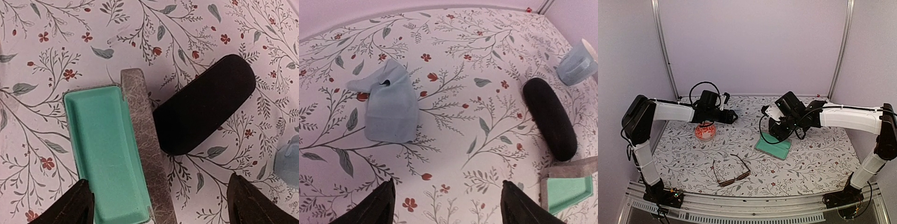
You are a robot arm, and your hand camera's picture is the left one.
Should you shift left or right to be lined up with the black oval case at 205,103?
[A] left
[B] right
[B] right
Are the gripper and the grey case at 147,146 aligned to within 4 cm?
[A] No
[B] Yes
[B] Yes
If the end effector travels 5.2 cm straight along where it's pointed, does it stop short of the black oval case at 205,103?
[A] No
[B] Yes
[B] Yes
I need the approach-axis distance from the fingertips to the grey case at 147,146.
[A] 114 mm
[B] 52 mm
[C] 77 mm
[B] 52 mm
